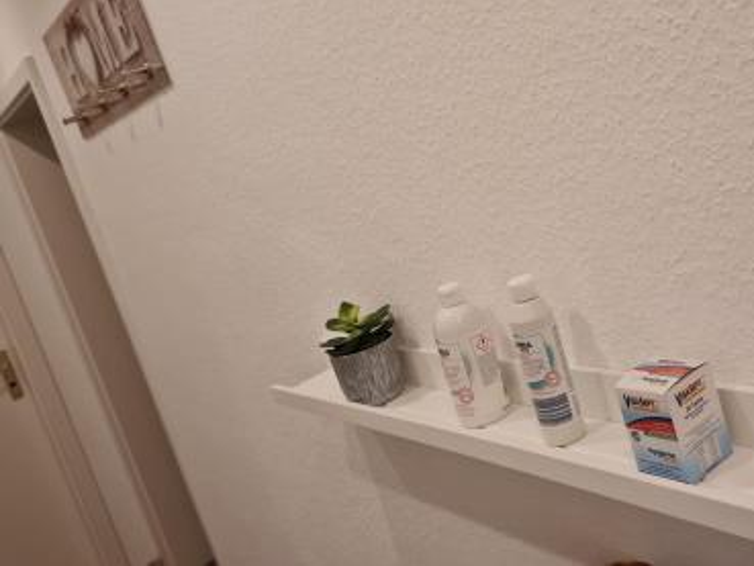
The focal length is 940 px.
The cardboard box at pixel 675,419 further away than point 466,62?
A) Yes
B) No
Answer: B
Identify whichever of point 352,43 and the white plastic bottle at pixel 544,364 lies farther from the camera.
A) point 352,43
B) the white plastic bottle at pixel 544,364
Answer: A
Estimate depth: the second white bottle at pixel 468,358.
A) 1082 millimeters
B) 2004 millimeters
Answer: A
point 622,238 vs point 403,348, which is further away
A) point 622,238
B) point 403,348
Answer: B
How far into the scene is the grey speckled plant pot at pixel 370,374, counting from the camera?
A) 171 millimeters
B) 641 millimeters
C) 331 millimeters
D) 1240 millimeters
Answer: D
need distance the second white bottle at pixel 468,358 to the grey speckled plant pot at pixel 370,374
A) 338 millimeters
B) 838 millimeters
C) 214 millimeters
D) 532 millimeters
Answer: C
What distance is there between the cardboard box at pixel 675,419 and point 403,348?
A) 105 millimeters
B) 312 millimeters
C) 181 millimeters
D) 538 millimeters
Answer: D
